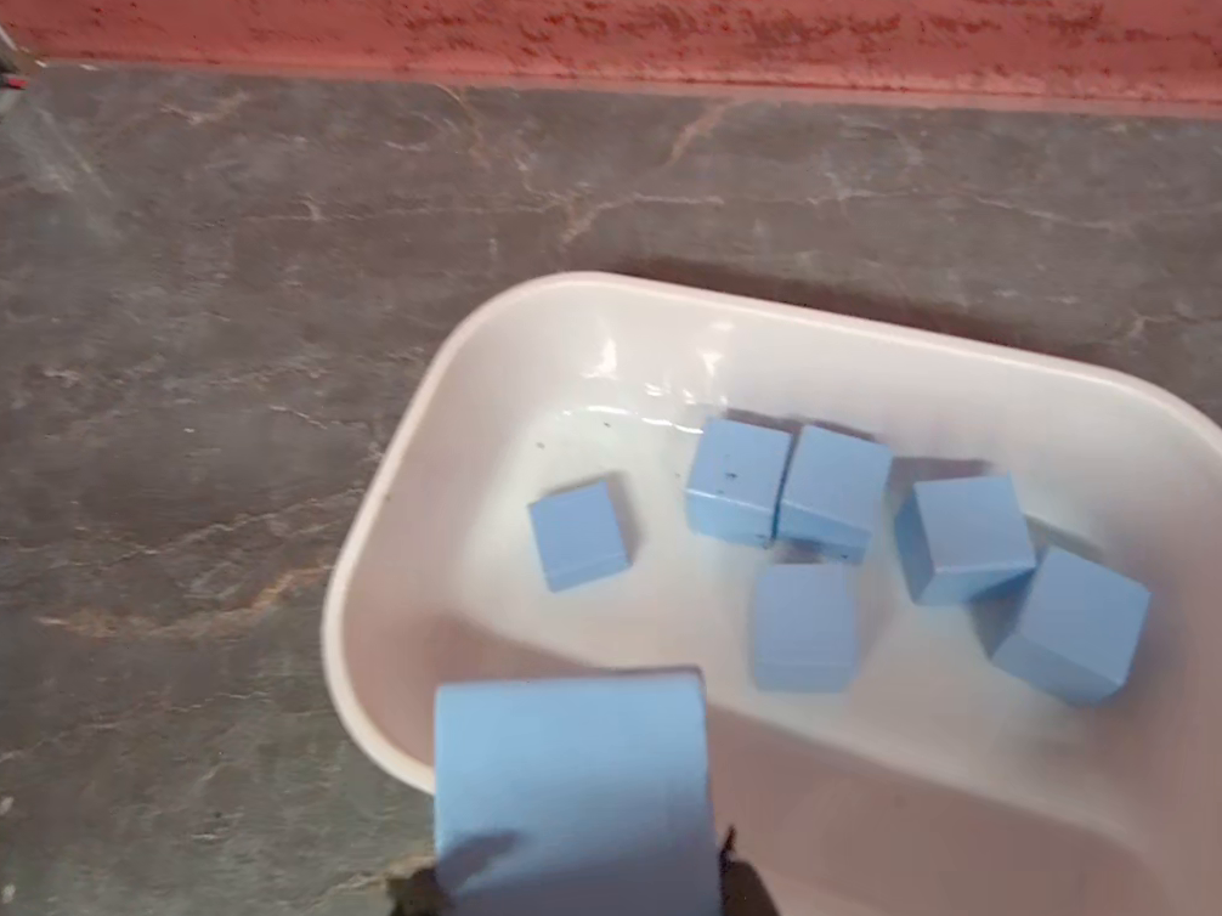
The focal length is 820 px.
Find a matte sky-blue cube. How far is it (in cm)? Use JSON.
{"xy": [745, 454], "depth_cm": 27.7}
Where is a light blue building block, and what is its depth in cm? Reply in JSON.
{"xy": [1069, 637], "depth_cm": 23.5}
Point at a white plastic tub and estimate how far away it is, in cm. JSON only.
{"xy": [1029, 859], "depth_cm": 23.6}
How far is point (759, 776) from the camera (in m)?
0.258
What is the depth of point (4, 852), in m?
0.290
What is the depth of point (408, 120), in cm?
43.7
